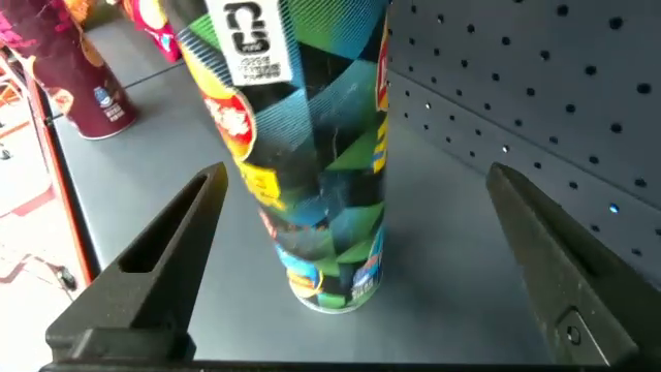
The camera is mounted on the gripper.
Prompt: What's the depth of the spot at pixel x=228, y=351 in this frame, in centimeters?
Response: Approx. 21.5 centimeters.

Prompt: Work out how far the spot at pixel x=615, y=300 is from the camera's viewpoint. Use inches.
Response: Approx. 2.8 inches.

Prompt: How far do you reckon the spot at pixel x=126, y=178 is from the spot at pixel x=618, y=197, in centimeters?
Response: Approx. 39.4 centimeters.

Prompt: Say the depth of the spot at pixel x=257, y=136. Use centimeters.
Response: Approx. 10.6 centimeters.

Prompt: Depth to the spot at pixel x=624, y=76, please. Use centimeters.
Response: Approx. 18.3 centimeters.

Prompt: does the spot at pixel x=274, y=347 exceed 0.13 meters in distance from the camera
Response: Yes.

